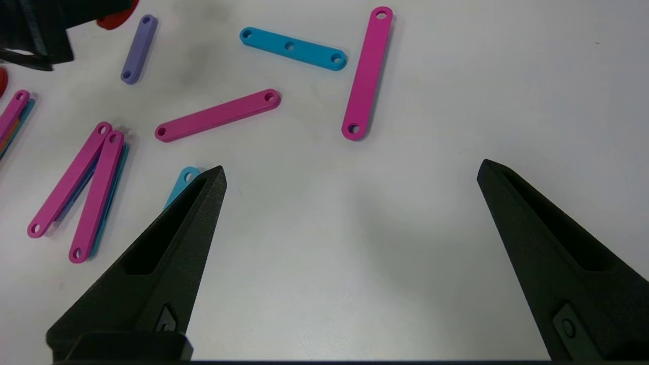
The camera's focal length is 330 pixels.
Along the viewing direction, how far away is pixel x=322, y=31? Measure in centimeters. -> About 31.8 centimeters.
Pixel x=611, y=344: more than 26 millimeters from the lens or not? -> Yep
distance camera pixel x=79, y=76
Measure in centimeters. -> About 37.9 centimeters from the camera.
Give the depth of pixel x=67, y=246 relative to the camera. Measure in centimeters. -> Approximately 31.4 centimeters.
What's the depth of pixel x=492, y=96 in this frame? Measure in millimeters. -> The camera is 263 millimeters from pixel x=492, y=96.
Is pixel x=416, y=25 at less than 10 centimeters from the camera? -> Nope
